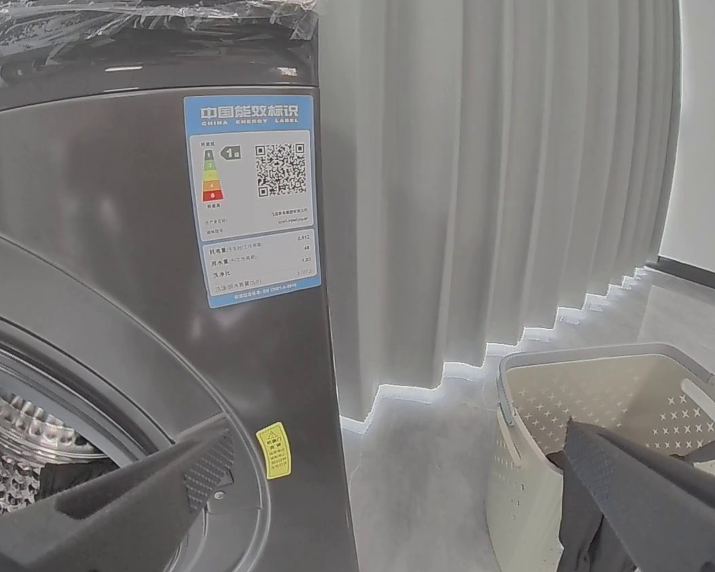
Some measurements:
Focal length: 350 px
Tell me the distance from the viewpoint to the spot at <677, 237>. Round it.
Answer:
157 centimeters
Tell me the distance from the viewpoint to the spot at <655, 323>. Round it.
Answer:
119 centimeters
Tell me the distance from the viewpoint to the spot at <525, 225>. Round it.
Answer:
97 centimeters
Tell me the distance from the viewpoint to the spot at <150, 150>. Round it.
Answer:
15 centimeters
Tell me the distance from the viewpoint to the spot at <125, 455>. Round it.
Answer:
20 centimeters
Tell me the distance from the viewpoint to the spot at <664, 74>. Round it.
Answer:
114 centimeters
